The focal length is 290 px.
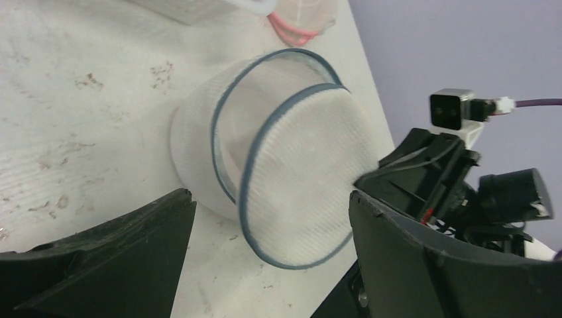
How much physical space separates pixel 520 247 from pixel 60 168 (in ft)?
1.610

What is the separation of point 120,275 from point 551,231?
2.611 feet

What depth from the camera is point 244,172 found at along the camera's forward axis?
0.193 m

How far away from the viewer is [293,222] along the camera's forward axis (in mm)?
233

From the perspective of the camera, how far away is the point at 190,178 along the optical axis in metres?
0.281

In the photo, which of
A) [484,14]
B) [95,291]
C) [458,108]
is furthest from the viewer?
[484,14]

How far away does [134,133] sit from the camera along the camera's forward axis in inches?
10.60

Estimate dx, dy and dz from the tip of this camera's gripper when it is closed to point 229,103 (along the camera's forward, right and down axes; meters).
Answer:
(0.077, -0.034, -0.064)

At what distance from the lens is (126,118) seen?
26.7cm

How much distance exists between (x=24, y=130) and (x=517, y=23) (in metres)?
0.745

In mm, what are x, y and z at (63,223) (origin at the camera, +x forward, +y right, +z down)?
(220, -168, 47)

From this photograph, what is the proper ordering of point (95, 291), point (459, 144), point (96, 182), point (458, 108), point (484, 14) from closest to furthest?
point (95, 291) → point (96, 182) → point (459, 144) → point (458, 108) → point (484, 14)

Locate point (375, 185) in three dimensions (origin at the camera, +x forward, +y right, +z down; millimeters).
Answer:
(279, 94, 22)

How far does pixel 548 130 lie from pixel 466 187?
382 millimetres

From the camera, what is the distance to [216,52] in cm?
35.6

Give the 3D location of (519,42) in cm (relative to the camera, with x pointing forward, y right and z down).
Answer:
(53.2, 45.0, -22.6)

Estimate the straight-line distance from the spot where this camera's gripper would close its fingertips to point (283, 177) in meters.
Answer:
0.067

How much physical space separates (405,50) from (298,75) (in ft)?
1.733

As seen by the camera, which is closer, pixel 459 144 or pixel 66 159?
pixel 66 159

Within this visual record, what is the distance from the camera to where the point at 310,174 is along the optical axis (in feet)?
0.774

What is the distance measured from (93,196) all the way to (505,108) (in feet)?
1.351

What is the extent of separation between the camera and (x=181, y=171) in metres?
0.284

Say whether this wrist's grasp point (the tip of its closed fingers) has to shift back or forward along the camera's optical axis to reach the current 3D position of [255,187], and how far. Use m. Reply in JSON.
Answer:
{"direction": "forward", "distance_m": 0.047}

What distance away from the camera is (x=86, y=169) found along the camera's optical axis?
237 mm

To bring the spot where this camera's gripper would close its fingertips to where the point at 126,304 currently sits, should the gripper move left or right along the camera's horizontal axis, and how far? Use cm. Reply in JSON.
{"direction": "left", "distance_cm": 4.1}

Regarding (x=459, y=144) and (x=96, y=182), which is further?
(x=459, y=144)

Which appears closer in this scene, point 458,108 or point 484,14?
point 458,108
